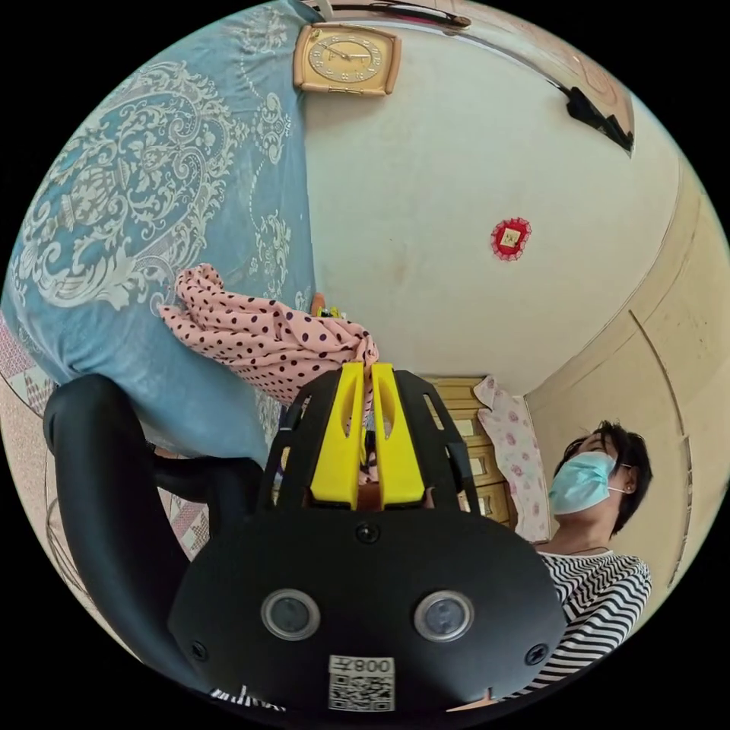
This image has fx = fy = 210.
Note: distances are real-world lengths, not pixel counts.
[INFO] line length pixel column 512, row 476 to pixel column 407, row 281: 233 cm
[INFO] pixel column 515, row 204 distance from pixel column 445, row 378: 211 cm
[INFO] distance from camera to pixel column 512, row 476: 193 cm
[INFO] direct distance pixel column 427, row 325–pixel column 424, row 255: 71 cm
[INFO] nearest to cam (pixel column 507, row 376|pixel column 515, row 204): pixel column 515, row 204
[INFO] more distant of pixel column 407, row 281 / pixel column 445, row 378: pixel column 445, row 378
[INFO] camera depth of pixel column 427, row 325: 188 cm
